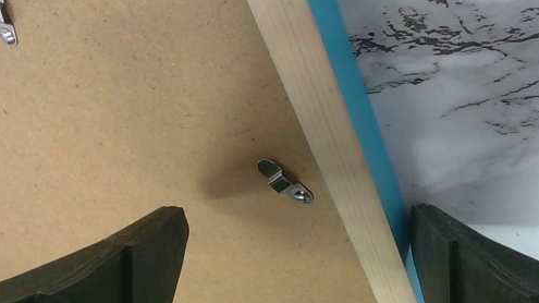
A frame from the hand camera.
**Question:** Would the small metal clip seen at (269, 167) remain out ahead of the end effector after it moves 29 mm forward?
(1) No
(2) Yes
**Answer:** (1) No

